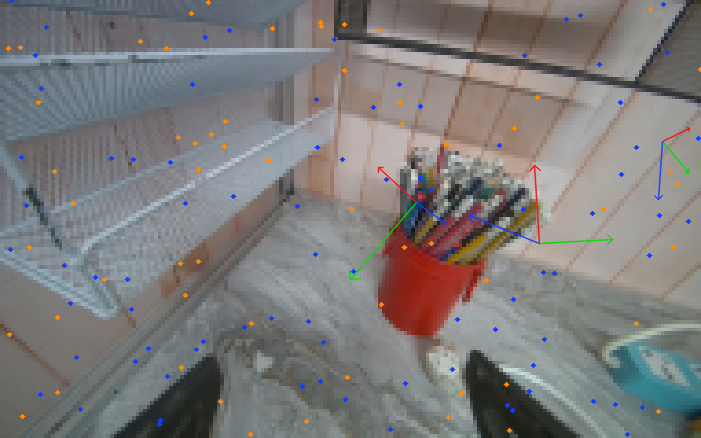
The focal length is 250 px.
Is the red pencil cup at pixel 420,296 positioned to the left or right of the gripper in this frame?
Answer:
I'm going with right.
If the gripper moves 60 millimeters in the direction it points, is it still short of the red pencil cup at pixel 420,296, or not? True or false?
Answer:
True
